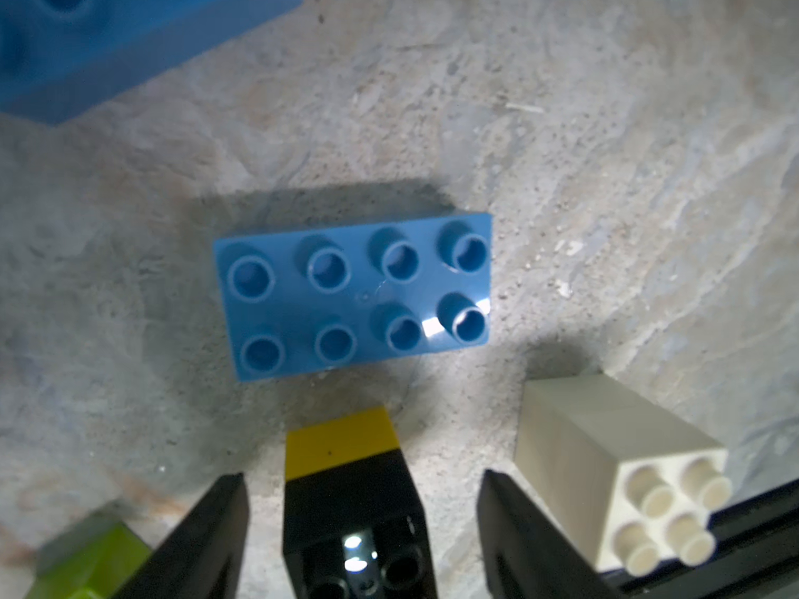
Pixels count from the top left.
Prompt: Question for the scene: gripper goes 1 inch ahead in its facing direction — is the long blue brick still beyond it?
Response: no

Prompt: To aim at the long blue brick, where should the TCP go, across and up or down?
Response: left by 0 inches, up by 2 inches

